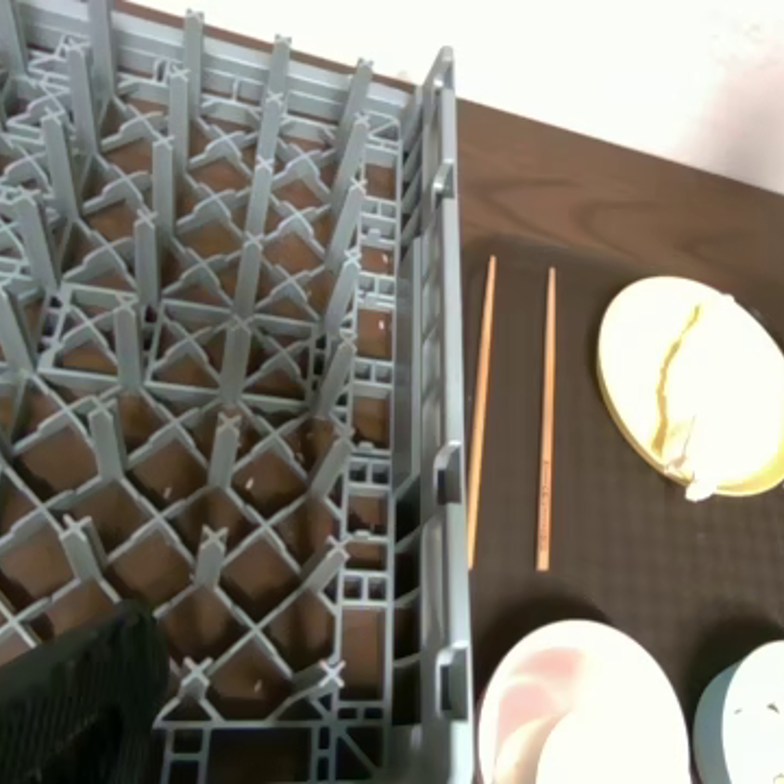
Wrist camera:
How far the fingers are from the wooden chopstick at pixel (486, 338)? I need it in meters.
0.414 m.

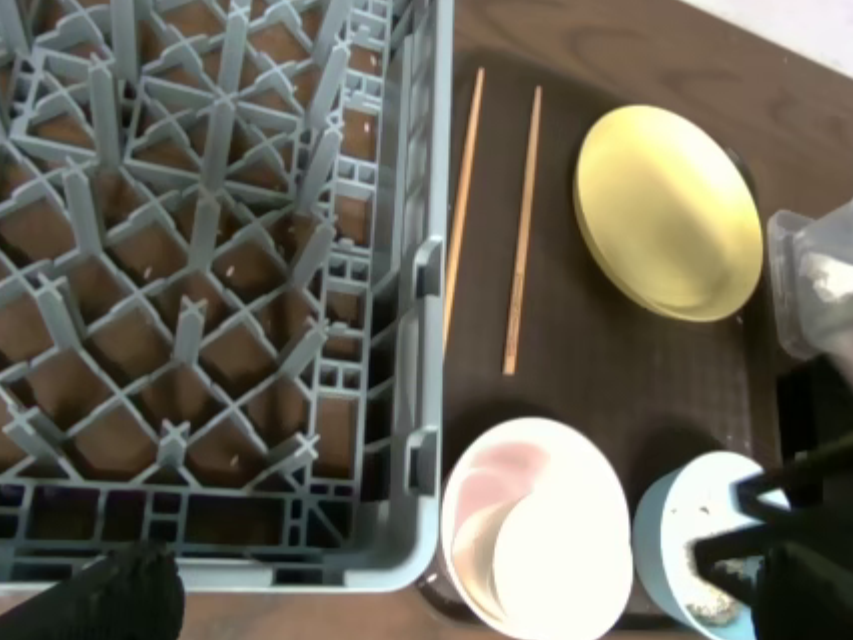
How far the fingers are from the wooden chopstick at pixel (531, 147)? I need it in meters.
0.441 m.

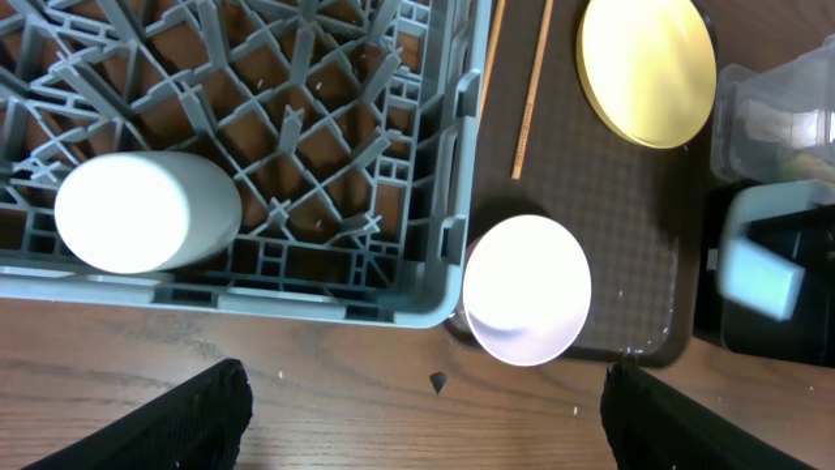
How far the fingers are from the white cup at pixel (146, 203)? I need it in meters.
0.171 m.

